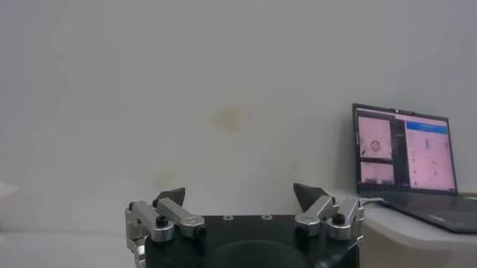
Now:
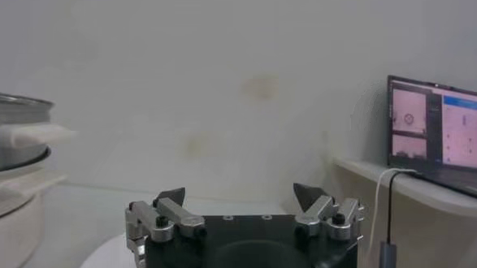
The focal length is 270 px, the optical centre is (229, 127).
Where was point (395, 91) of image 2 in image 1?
[360, 118]
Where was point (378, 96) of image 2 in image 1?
[344, 124]
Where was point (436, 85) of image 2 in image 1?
[397, 111]
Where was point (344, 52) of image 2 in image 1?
[310, 82]
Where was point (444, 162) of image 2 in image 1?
[412, 185]
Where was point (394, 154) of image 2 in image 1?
[363, 181]
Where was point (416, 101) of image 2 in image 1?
[381, 128]
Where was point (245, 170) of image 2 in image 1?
[216, 205]
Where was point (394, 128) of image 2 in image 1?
[362, 155]
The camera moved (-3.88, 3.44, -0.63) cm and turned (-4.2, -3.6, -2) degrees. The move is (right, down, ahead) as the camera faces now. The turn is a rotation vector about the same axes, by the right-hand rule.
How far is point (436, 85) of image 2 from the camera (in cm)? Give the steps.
In image 1: (397, 111)
Lens distortion: small
Corrected for the turn = (397, 111) rotated by (4.2, 3.6, 2) degrees = (424, 96)
Disparity in x = 424 - 436 = -12 px
Pixels from centre = 424 - 229 = 195 px
Depth = (focal length × move right - pixels from centre × move ahead) / disparity = (270 × (-3.88) - 195 × (-0.63)) / (-12) = (-1047.6 - (-122.85)) / (-12) = -924.75 / (-12) = 77.1 cm
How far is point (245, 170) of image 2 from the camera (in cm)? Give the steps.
In image 1: (216, 205)
Lens distortion: small
Corrected for the turn = (216, 205) rotated by (4.2, 3.6, 2) degrees = (231, 184)
Disparity in x = 231 - 245 = -14 px
Pixels from centre = 231 - 229 = 2 px
Depth = (focal length × move right - pixels from centre × move ahead) / disparity = (270 × (-3.88) - 2 × (-0.63)) / (-14) = (-1047.6 - (-1.26)) / (-14) = -1046.34 / (-14) = 74.7 cm
